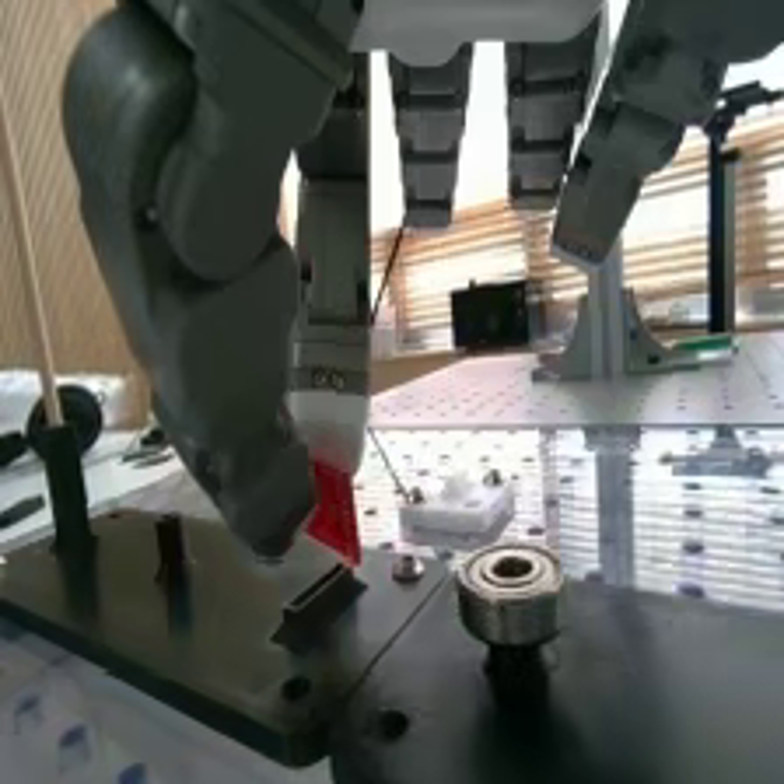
Estimate, in the real 3D scene, the distance from the metal bearing at (509, 593) to the wooden stick at (36, 316). Report lengths in cm. Number only.
21
Which object has the greater depth, the metal bearing or the wooden stick?
wooden stick
What width must the gripper clear to close on the metal bearing, in cm? Number only.
2
